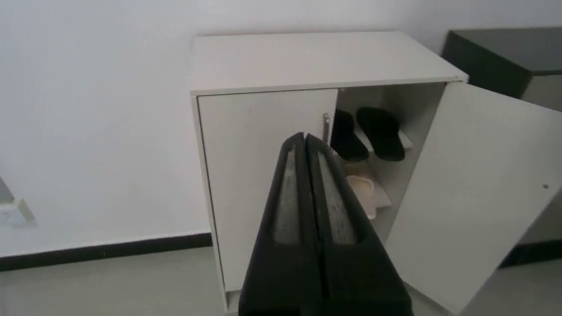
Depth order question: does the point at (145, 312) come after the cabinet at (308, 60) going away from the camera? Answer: Yes
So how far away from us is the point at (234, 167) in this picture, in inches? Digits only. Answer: 22.1
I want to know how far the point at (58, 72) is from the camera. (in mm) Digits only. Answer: 656
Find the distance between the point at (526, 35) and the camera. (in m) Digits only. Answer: 0.763
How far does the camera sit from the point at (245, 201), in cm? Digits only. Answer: 62.1
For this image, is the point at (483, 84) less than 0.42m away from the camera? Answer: No
